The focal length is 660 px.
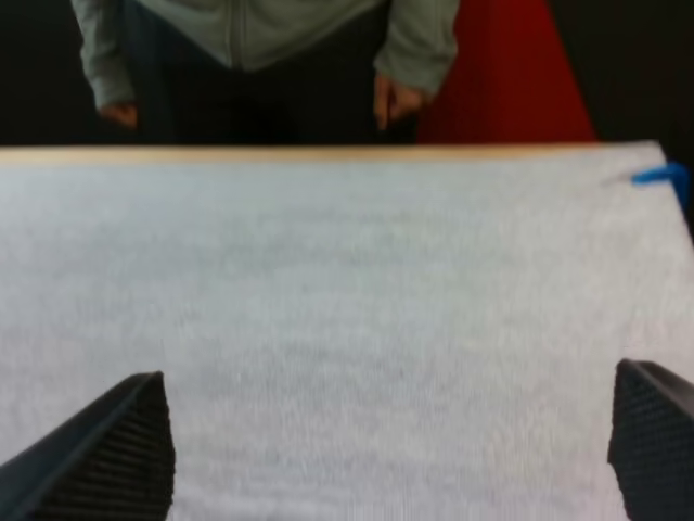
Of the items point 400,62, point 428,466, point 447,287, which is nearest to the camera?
point 428,466

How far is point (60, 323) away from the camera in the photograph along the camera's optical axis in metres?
0.588

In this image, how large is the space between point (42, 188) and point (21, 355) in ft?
1.012

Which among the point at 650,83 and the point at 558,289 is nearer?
the point at 558,289

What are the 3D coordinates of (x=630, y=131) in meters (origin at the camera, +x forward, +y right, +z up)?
(1.008, 0.417, 0.210)

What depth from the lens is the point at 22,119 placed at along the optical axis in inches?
45.58

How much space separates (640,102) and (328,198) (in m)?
0.553

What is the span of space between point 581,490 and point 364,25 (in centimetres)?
60.5

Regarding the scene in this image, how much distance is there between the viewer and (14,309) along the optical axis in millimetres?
613

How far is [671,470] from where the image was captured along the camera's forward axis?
89 millimetres

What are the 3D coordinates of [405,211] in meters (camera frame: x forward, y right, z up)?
(0.672, 0.051, 0.061)

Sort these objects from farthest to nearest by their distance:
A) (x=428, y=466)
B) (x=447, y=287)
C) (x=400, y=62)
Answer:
1. (x=400, y=62)
2. (x=447, y=287)
3. (x=428, y=466)

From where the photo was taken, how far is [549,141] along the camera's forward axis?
3.389ft

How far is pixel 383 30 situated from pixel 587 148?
0.936 feet

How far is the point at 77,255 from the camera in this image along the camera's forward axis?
26.47 inches

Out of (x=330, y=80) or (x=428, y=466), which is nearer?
(x=428, y=466)

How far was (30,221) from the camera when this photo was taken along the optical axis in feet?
2.422

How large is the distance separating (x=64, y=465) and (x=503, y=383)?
42.9 centimetres

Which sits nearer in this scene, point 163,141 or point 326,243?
point 326,243

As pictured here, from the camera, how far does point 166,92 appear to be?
2.891ft

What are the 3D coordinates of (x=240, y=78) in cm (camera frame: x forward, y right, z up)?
(85.2, -14.7, 24.7)

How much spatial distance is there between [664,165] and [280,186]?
15.94 inches

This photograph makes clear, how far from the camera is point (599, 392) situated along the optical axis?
46.1 centimetres
